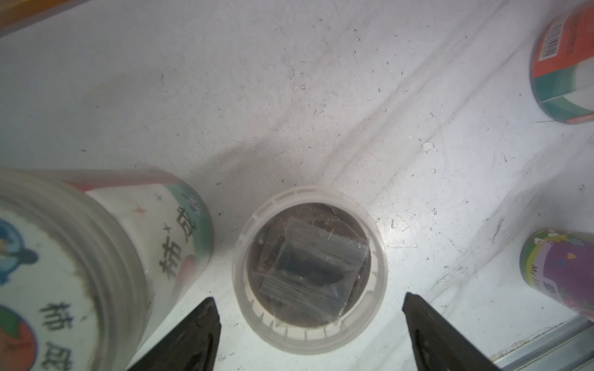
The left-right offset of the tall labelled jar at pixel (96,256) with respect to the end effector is 6.1 centimetres left.
